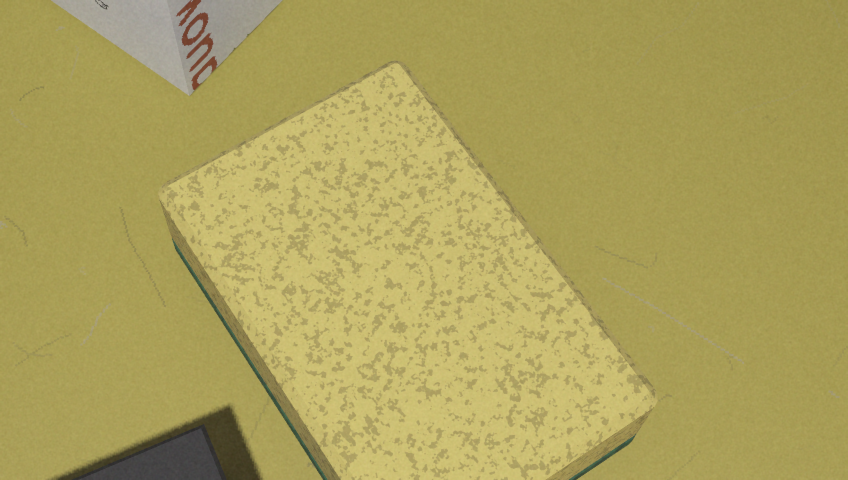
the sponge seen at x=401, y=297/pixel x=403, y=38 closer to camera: sponge seen at x=401, y=297
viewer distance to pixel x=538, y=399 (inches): 10
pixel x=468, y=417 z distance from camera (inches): 10
